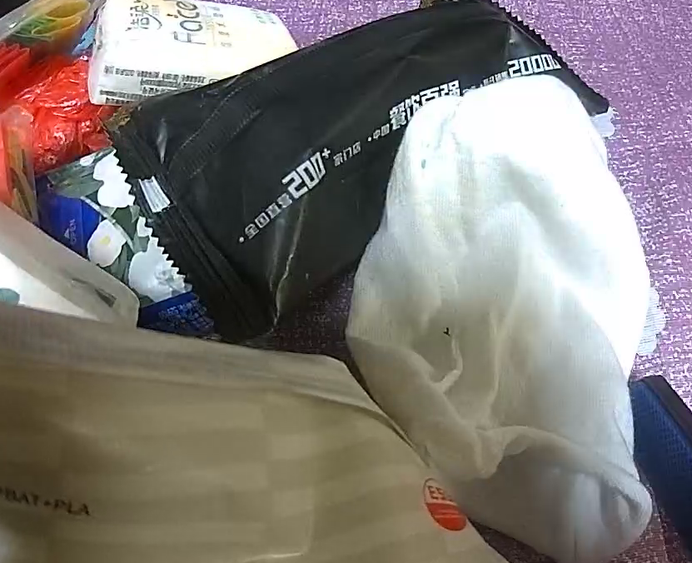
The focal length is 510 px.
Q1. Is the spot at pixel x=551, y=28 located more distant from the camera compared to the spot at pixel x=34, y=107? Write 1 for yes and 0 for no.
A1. 1

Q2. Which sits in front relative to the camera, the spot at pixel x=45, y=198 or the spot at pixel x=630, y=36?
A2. The spot at pixel x=45, y=198 is nearer.

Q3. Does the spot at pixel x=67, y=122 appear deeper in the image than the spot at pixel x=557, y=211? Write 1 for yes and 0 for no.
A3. 1

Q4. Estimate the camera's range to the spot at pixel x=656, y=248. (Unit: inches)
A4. Estimated at 4.8 inches.

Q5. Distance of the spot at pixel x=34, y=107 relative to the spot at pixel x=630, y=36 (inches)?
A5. Just about 8.7 inches.

